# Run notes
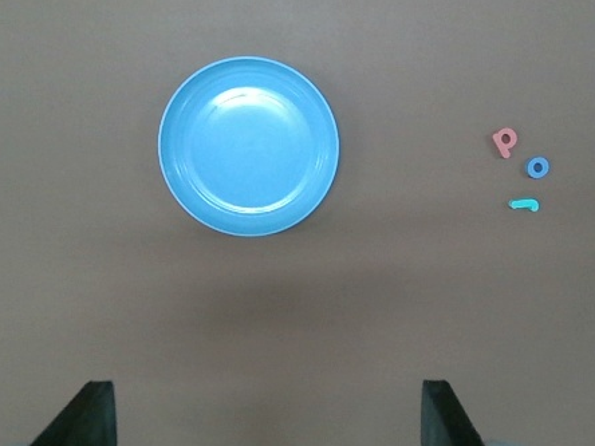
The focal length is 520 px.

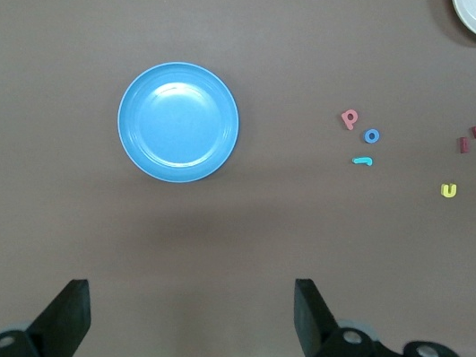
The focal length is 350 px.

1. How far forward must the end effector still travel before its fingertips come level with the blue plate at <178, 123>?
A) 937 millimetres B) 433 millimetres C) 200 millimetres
B
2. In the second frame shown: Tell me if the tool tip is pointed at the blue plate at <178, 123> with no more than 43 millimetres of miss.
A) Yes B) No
B
